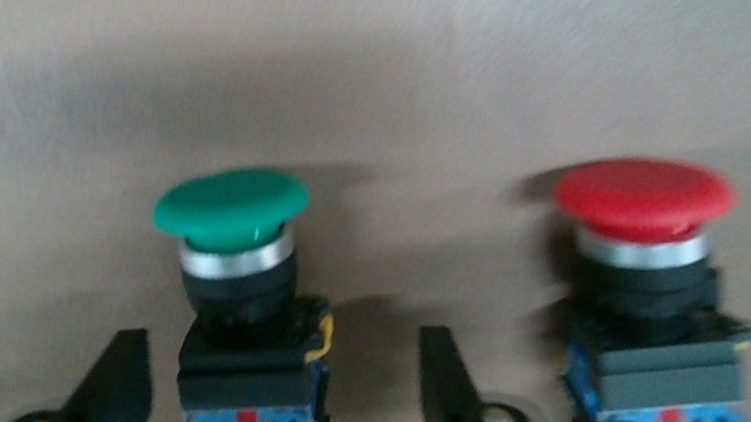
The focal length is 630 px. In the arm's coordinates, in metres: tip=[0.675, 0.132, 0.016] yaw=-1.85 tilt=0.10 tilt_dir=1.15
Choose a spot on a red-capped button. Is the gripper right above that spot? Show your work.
Red-capped button: at (637, 201)
Going straight down, the gripper lands at: (283, 352)
Error right in the image ~ 0.083 m
Error up in the image ~ 0.044 m
Image right, in the arm's axes = (cos(yaw), sin(yaw)) = (cos(-1.85), sin(-1.85)) = (-0.276, -0.961)
Image up, in the arm's axes = (-sin(yaw), cos(yaw)) = (0.961, -0.276)
Move = error right * image right + error up * image up = 0.083 * (-0.276, -0.961) + 0.044 * (0.961, -0.276) = (0.019, -0.092) m
New position = tip + move = (0.675, 0.132) + (0.019, -0.092) = (0.694, 0.040) m
Distance to move = sqrt(0.019**2 + (-0.092)**2) = 0.094 m
Lined up (within 0.02 m)? 0.094 >= 0.02, so no
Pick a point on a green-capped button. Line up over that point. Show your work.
Green-capped button: at (232, 211)
Going straight down, the gripper lands at: (283, 352)
Error right in the image ~ -0.010 m
Error up in the image ~ 0.041 m
Image right, in the arm's axes = (cos(yaw), sin(yaw)) = (cos(-1.85), sin(-1.85)) = (-0.276, -0.961)
Image up, in the arm's axes = (-sin(yaw), cos(yaw)) = (0.961, -0.276)
Move = error right * image right + error up * image up = -0.010 * (-0.276, -0.961) + 0.041 * (0.961, -0.276) = (0.042, -0.002) m
New position = tip + move = (0.675, 0.132) + (0.042, -0.002) = (0.717, 0.130) m
Distance to move = sqrt(0.042**2 + (-0.002)**2) = 0.042 m
Lined up already (within 0.02 m)? 0.042 >= 0.02, so no
